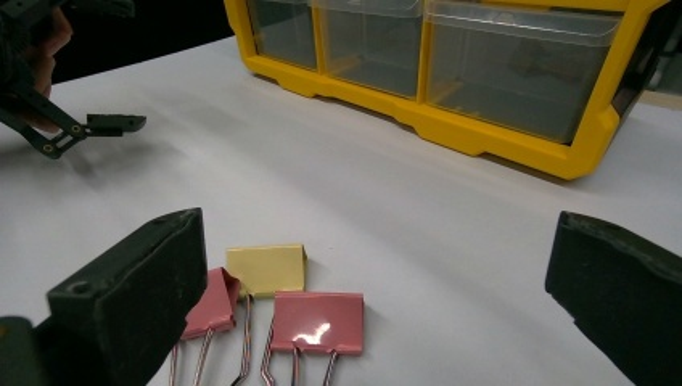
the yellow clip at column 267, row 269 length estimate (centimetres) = 3.9
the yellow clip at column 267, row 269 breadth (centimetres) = 2.7
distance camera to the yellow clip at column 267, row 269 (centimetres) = 18.4
